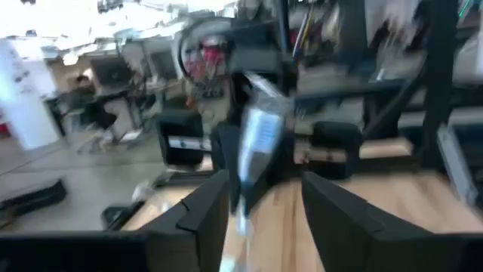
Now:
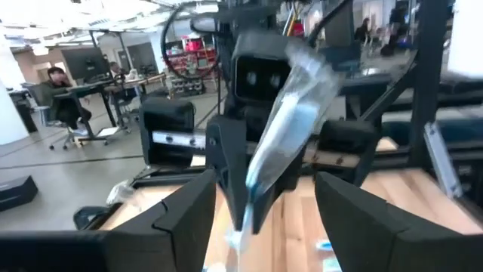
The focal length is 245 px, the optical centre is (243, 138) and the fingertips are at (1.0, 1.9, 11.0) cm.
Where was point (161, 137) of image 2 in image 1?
[176, 142]
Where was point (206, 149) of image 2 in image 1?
[212, 152]
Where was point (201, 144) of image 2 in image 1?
[209, 147]
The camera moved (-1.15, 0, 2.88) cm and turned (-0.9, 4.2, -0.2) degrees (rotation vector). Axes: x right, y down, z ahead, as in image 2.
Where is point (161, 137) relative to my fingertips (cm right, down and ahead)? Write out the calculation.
Same point in image 1: (176, 142)
Lens distortion: small
Corrected for the turn = (176, 142) rotated by (0.9, -4.2, 0.2) degrees = (156, 138)
Disparity in x = 156 - 161 = -5 px, too small to triangulate
Depth by eye ~ 20.4 cm
Right of the camera = (x - centre x) * depth / focal length = (161 - 243) * 20.4 / 245 = -6.8 cm
Down from the camera = (y - centre y) * depth / focal length = (137 - 138) * 20.4 / 245 = -0.1 cm
From the fingertips = (right, down, depth) - fingertips = (-6.8, -0.1, 20.4) - (1.0, 1.9, 11.0) = (-7.8, -2.0, 9.4) cm
Is that point where the fingertips would close? no
